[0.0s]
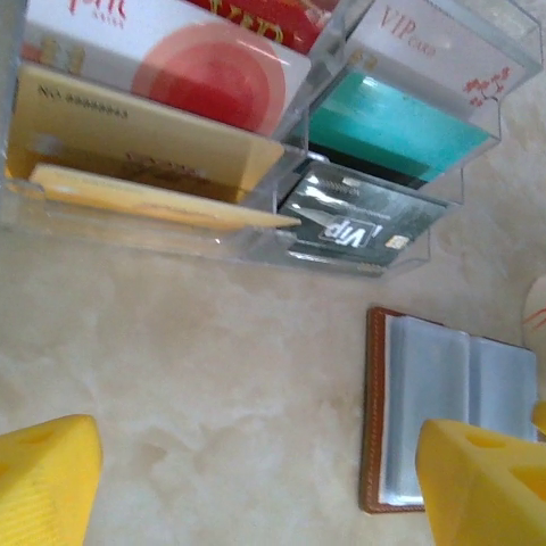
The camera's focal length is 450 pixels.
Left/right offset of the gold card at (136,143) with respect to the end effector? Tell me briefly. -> About 40 mm to the left, I think.
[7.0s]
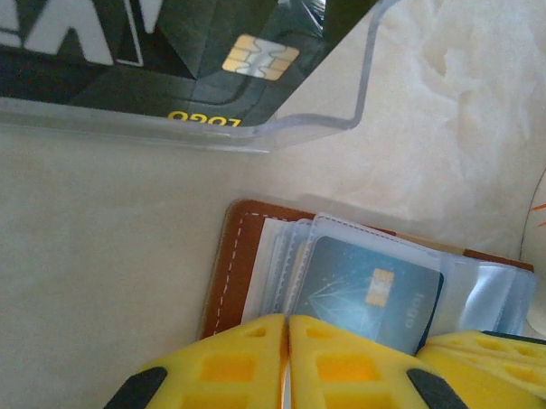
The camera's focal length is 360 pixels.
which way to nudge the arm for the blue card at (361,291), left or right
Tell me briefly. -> Easy: right.
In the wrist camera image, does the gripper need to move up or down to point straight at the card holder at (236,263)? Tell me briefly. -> Shift up, then it points at the card holder at (236,263).
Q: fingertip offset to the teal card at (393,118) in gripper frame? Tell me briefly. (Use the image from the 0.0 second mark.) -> Move 54 mm to the right, 50 mm up and 119 mm forward.
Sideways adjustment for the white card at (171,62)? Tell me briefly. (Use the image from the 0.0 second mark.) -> Just about 27 mm to the left.
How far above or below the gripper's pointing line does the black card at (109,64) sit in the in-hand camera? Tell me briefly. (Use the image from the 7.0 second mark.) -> I'd say 67 mm up.
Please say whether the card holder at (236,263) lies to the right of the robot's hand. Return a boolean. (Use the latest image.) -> false
